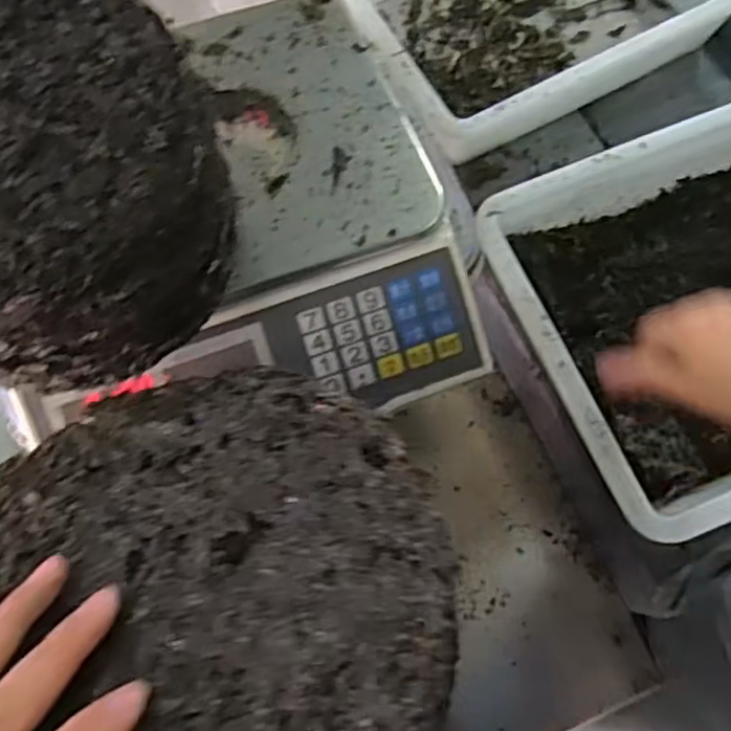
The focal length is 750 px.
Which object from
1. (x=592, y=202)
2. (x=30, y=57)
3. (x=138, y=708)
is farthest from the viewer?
(x=592, y=202)

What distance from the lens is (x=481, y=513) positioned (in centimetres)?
71.8

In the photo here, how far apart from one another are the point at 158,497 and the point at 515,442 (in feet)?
1.63

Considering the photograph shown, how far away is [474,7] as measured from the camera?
76.9 cm

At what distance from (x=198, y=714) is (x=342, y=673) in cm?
4.8

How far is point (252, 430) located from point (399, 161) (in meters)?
0.28

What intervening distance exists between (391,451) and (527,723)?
0.49 m

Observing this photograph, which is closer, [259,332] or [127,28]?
[127,28]

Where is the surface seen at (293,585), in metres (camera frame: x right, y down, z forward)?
(-0.025, 0.075, 0.269)

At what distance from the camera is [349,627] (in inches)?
9.99

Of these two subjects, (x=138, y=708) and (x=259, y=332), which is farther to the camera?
(x=259, y=332)

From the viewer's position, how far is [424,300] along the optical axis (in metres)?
0.53

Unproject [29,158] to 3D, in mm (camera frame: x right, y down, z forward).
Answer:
(-161, -99, 340)

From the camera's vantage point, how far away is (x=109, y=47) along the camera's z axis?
35.8cm

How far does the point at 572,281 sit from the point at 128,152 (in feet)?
1.34

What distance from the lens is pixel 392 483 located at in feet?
0.93

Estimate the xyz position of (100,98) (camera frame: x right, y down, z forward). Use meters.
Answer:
(-0.131, -0.131, 0.348)

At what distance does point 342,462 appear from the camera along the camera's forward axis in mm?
297

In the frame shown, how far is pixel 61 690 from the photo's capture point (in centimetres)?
25.9

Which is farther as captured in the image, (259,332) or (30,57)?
(259,332)

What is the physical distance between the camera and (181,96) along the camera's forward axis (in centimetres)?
35.4

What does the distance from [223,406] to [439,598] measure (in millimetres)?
127

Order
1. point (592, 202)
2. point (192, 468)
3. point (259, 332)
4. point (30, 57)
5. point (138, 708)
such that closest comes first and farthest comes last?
point (138, 708) → point (192, 468) → point (30, 57) → point (259, 332) → point (592, 202)
